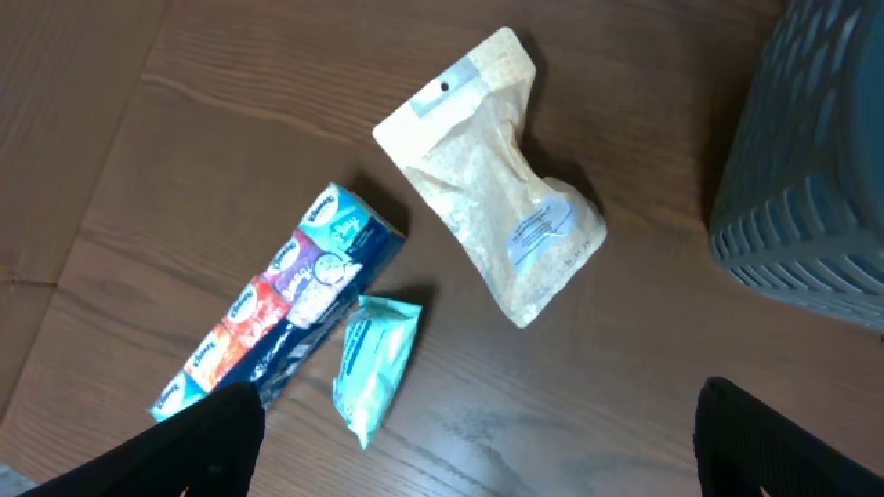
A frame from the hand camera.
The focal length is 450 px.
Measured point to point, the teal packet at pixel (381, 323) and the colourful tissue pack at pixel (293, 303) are 78 mm apart.
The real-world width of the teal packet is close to 52 mm.
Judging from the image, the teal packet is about 114 mm long.
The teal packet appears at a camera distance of 371 mm.
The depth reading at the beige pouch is 359 mm.
